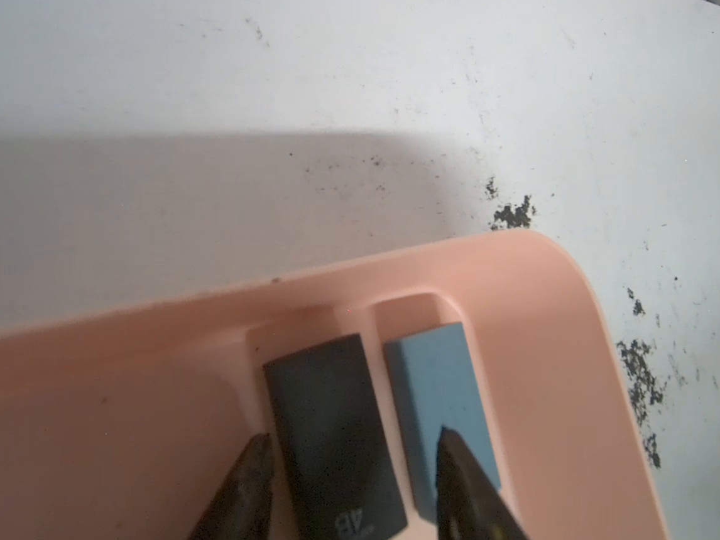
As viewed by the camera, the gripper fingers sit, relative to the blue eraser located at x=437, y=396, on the left.
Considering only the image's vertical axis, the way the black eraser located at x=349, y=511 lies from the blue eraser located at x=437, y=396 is down.
